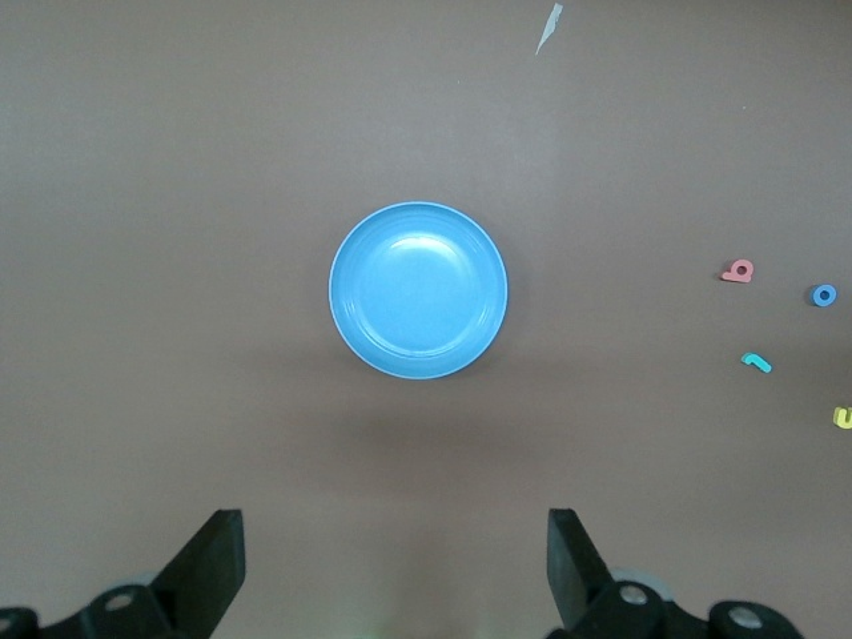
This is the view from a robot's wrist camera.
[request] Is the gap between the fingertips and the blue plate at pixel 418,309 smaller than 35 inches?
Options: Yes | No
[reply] Yes
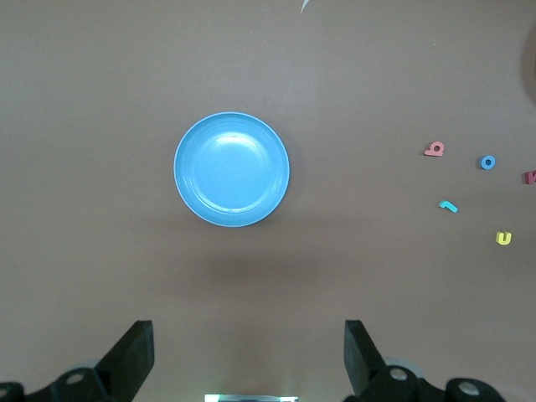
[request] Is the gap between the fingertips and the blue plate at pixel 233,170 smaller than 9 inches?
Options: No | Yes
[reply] No
